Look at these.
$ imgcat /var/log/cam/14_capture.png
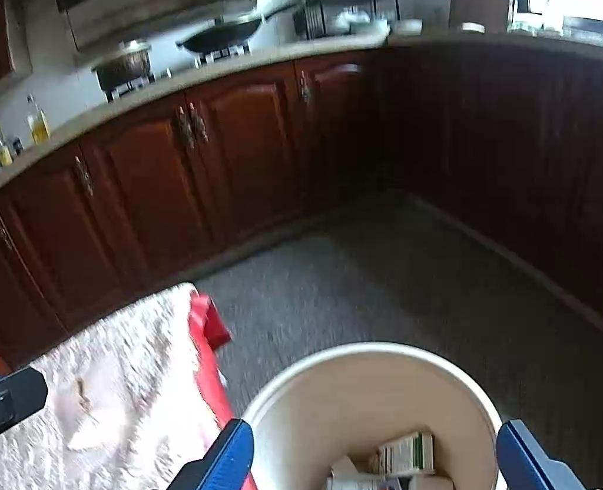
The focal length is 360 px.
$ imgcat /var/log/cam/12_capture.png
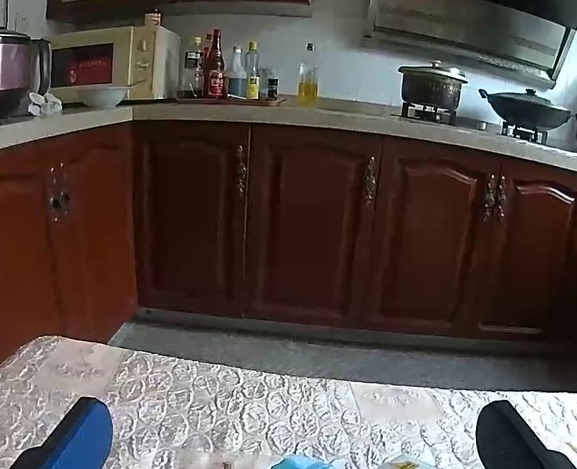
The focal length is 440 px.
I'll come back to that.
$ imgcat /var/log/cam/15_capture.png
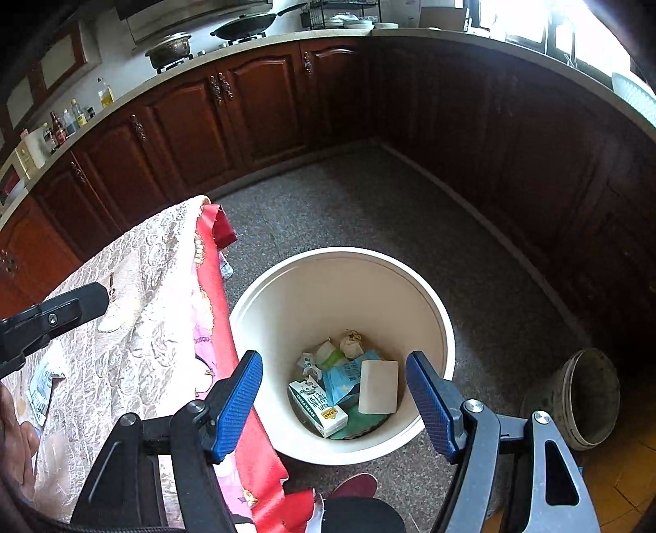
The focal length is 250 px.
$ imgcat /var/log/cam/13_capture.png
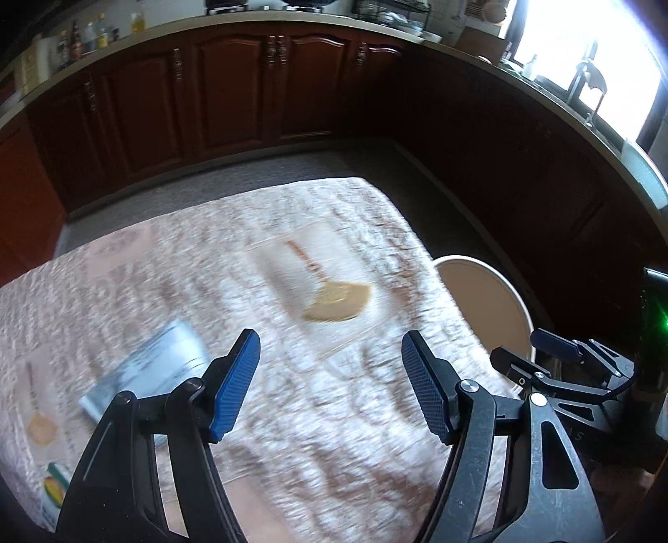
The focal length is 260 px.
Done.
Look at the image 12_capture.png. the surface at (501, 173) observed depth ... 122.6cm
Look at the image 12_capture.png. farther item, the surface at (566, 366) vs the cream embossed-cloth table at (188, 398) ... The surface at (566, 366)
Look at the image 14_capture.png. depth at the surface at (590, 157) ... 61.9cm
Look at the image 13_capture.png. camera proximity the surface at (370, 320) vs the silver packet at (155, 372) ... The silver packet at (155, 372)
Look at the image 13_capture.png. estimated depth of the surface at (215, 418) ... 6.5cm
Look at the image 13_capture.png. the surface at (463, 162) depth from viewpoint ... 101.3cm
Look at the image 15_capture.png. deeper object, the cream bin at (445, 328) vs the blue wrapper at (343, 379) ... The blue wrapper
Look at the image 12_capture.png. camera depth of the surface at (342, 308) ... 139.2cm
